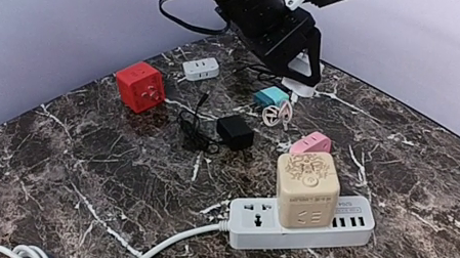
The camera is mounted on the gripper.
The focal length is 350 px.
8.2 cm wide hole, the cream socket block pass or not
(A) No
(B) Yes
(B) Yes

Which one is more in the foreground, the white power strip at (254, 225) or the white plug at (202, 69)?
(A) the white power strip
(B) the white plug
(A) the white power strip

